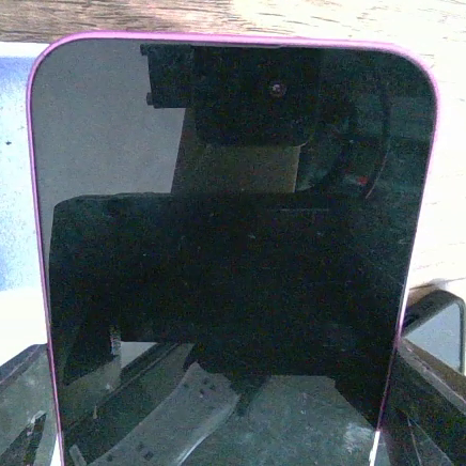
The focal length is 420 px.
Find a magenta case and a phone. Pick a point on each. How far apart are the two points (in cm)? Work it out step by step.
Magenta case: at (207, 39), depth: about 7.2 cm
Phone: at (229, 183), depth: about 7.8 cm
Gap in the image plane: about 2.5 cm
Depth gap = 7.8 - 7.2 = 0.6 cm
Distance = sqrt(gap in the image plane^2 + depth gap^2) = sqrt(2.5^2 + 0.6^2) = 2.6 cm
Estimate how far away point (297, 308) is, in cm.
8.3
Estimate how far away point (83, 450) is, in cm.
8.9
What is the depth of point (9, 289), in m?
0.115
